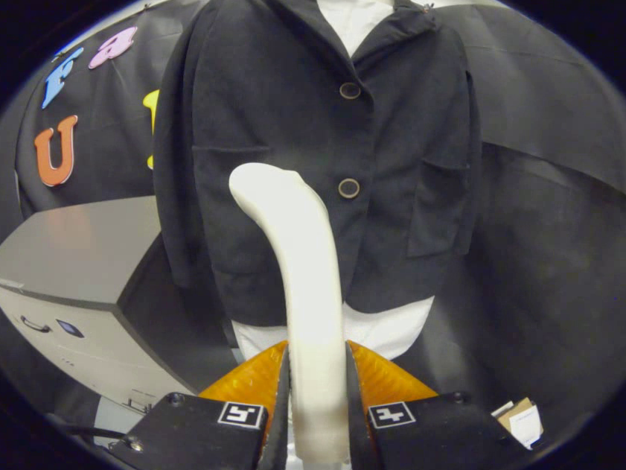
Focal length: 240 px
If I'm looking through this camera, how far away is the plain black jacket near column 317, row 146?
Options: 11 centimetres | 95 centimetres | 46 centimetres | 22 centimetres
22 centimetres

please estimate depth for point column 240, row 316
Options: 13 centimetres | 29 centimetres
29 centimetres

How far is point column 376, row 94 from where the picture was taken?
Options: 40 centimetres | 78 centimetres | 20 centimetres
20 centimetres

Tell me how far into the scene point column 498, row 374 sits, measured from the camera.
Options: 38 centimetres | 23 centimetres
38 centimetres

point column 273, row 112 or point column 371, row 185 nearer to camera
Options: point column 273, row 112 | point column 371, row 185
point column 273, row 112

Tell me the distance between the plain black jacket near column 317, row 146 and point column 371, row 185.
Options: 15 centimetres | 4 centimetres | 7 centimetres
7 centimetres

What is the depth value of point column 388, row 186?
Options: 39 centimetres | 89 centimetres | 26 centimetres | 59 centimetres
26 centimetres

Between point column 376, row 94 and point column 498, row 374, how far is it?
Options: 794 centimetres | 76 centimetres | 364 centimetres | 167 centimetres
76 centimetres

